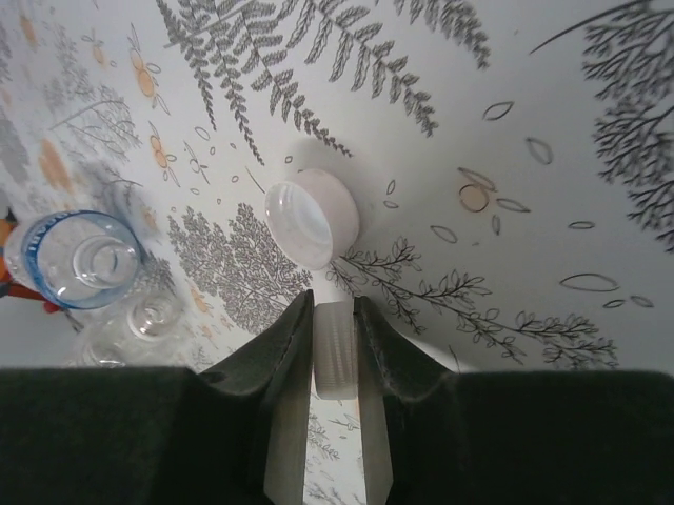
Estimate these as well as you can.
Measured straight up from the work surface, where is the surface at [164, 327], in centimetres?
approximately 2 centimeters
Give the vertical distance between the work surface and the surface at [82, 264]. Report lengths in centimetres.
approximately 4 centimeters
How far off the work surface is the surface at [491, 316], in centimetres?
approximately 0 centimeters
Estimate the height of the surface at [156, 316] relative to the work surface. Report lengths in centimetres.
approximately 2 centimeters
